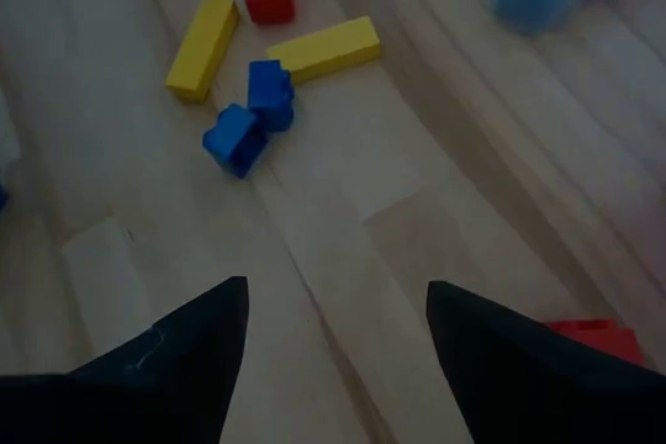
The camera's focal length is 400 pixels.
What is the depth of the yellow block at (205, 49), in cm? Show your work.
Actual size ≈ 2.8 cm
Edge pixels: (183, 39), (222, 56)
Size in the image = √((222 - 183)² + (56 - 39)²) = 43 px
Depth = focal length · actual size / size in the image = 400 · 2.8 / 43 = 26.0 cm
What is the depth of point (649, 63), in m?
0.243
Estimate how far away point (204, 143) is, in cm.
23.5
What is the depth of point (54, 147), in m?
0.284
